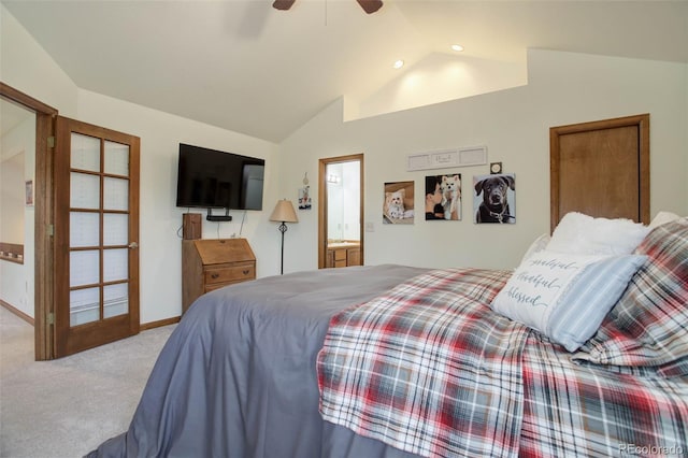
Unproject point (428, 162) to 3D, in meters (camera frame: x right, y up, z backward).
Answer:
(0.97, 0.76, -3.80)

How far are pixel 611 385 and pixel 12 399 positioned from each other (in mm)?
3097

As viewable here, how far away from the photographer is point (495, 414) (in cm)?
81

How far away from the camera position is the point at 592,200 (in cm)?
302

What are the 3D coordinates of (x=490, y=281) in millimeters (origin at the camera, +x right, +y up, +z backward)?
(753, -267, -1703)

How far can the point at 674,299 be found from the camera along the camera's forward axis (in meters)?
0.82

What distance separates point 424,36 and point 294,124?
6.54 feet

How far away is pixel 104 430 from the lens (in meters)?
1.78

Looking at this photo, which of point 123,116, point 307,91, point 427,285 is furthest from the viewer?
point 307,91

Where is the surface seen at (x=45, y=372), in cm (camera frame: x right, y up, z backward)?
(-225, -108, -250)

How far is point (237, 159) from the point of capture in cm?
422

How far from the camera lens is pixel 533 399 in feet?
2.61

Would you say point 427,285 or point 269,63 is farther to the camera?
point 269,63

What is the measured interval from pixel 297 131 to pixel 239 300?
3.86 m

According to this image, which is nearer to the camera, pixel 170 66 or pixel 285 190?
pixel 170 66

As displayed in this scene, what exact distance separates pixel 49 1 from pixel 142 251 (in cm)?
220

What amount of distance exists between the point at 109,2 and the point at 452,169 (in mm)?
3313

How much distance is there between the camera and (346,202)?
657 cm

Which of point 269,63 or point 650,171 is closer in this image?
point 650,171

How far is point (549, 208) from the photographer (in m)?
3.15

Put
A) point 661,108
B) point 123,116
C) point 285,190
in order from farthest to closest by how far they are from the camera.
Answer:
point 285,190 → point 123,116 → point 661,108

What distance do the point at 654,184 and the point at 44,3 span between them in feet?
15.8

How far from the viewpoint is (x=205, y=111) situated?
12.7ft
